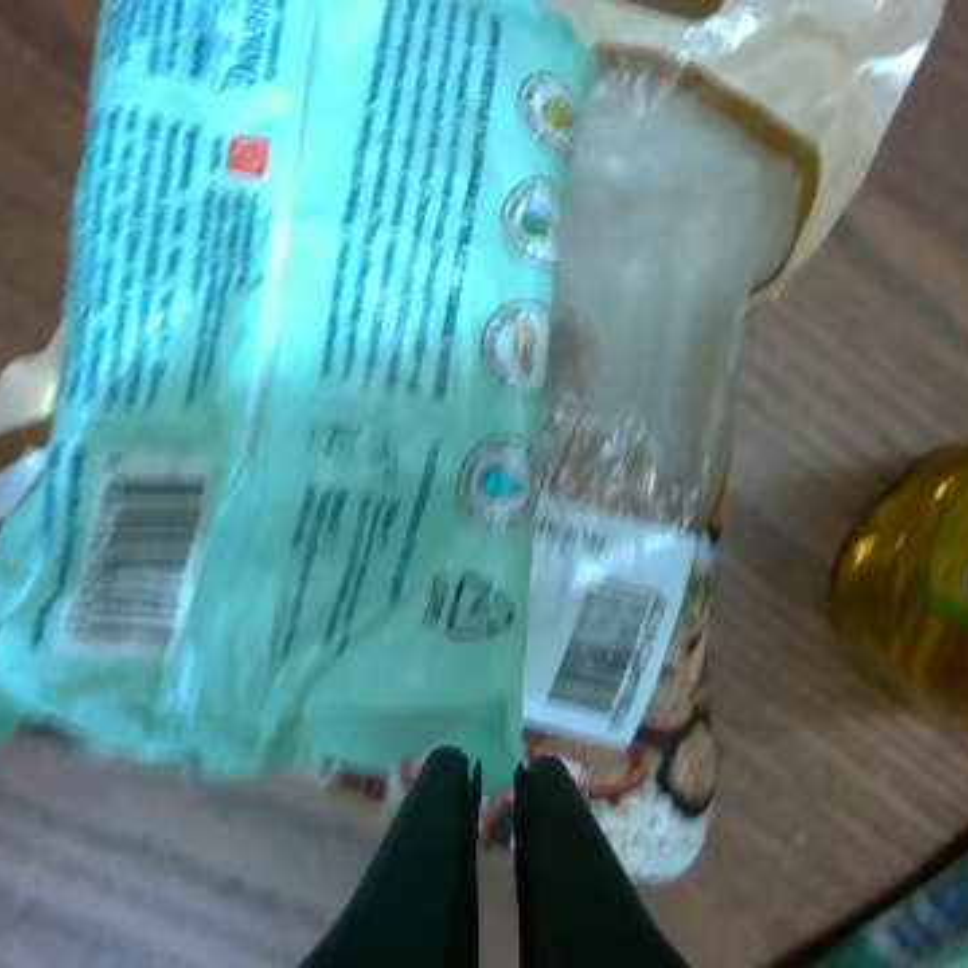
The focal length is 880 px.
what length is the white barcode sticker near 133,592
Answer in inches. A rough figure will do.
approximately 1 in
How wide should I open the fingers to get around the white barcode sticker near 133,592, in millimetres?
approximately 13 mm
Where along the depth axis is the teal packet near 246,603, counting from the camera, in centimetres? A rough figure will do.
approximately 12 cm
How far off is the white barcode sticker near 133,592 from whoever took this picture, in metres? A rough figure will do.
approximately 0.11 m
